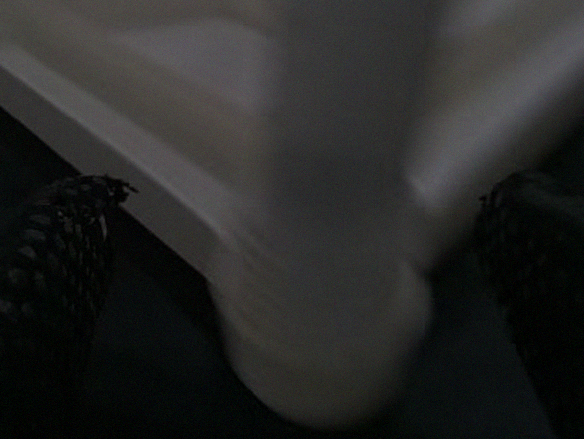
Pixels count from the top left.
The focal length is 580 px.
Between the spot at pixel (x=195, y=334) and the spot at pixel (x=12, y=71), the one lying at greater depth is the spot at pixel (x=12, y=71).
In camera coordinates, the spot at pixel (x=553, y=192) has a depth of 8.8 cm.
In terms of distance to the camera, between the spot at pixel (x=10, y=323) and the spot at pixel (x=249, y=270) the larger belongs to the spot at pixel (x=249, y=270).
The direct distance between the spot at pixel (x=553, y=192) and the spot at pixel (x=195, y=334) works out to 11.4 cm.
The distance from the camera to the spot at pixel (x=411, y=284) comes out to 13.0 cm.
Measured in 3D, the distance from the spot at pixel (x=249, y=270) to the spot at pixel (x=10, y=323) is 6.3 cm.
